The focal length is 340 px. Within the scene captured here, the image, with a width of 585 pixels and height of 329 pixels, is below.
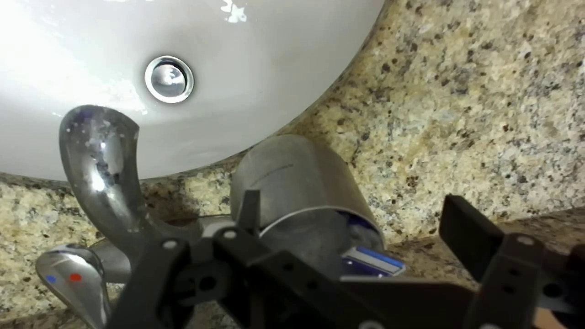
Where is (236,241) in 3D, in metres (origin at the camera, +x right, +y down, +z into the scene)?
(-0.018, 0.025, 0.111)

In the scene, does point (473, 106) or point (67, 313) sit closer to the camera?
point (473, 106)

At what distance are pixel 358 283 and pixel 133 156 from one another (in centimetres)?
14.6

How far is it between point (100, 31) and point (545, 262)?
16.02 inches

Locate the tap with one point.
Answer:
(98, 178)

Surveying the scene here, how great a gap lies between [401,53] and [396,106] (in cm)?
4.0

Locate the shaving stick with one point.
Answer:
(372, 262)

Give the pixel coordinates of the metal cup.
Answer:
[297,178]

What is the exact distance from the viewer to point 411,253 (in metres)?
0.315

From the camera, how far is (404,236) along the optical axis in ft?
1.070

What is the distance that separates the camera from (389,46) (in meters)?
0.244

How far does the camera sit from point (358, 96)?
0.257 m

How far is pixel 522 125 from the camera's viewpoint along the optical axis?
0.949 feet

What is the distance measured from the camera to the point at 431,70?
0.256m

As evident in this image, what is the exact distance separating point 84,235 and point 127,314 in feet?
0.790

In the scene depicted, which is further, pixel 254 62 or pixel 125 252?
pixel 254 62

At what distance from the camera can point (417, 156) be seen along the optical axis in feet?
0.947

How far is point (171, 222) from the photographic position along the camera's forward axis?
278 millimetres

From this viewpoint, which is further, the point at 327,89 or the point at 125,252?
the point at 327,89

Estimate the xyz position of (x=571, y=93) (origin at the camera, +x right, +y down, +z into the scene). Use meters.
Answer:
(0.234, -0.060, 0.281)
